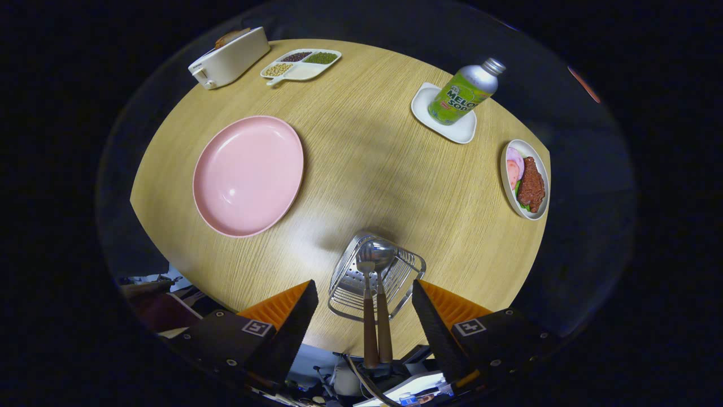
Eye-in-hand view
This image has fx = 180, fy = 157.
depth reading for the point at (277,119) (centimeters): 22
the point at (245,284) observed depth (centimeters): 23
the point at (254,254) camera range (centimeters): 24
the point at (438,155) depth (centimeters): 28
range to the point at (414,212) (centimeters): 27
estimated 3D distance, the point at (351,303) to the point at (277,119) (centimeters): 33
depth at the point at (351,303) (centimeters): 24
